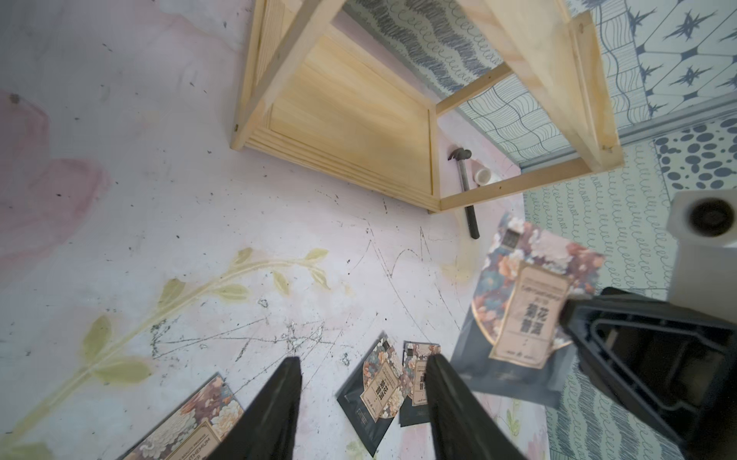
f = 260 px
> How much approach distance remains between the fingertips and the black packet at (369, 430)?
96 mm.
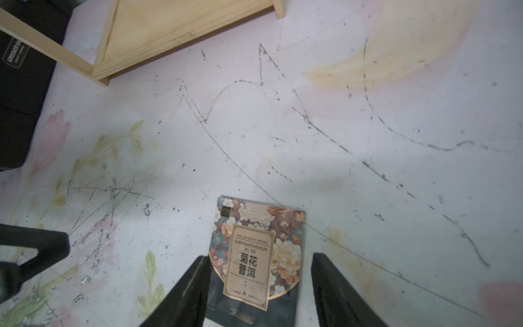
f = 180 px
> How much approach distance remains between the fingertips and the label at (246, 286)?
24 mm.
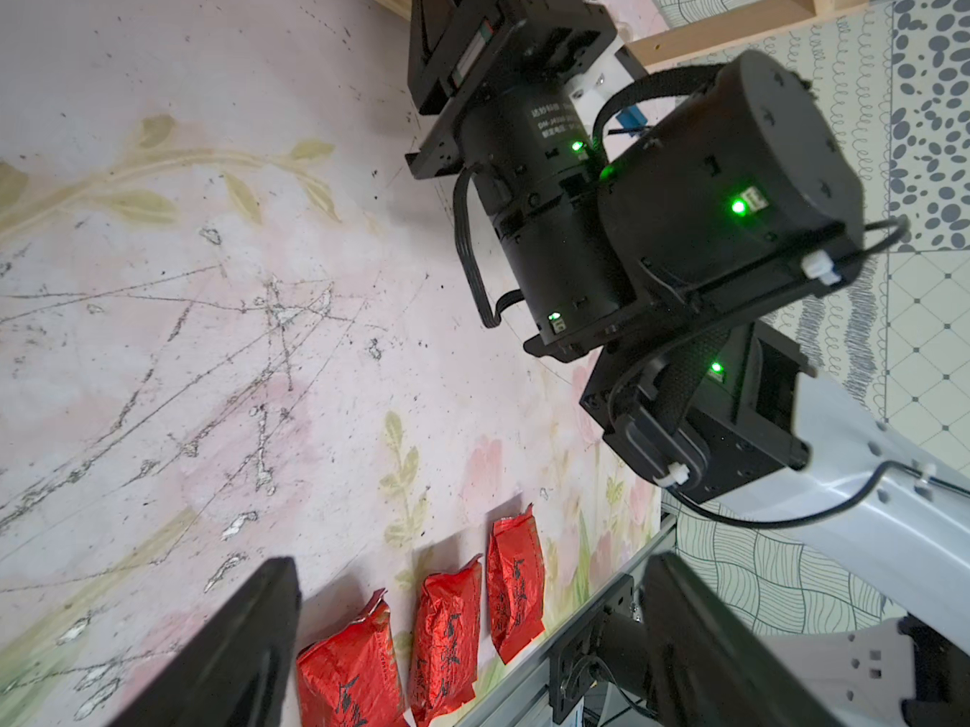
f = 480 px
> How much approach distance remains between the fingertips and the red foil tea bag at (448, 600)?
141 mm.
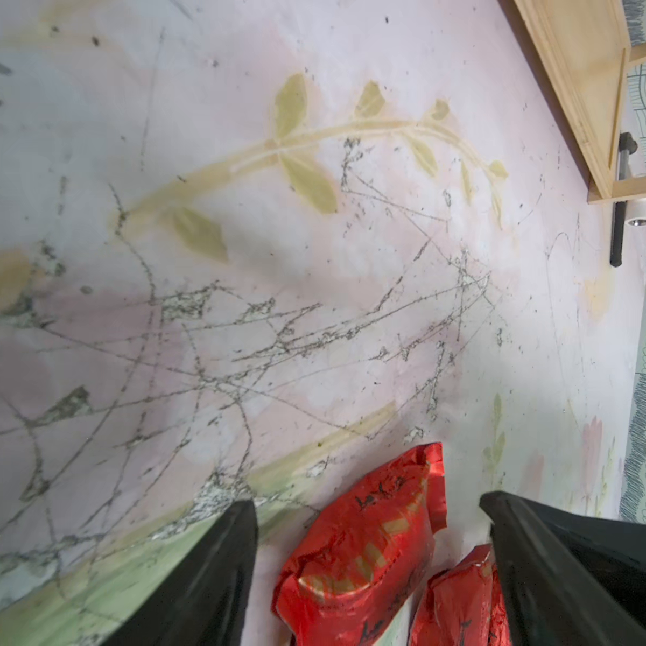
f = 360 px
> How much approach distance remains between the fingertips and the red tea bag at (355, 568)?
17 mm.
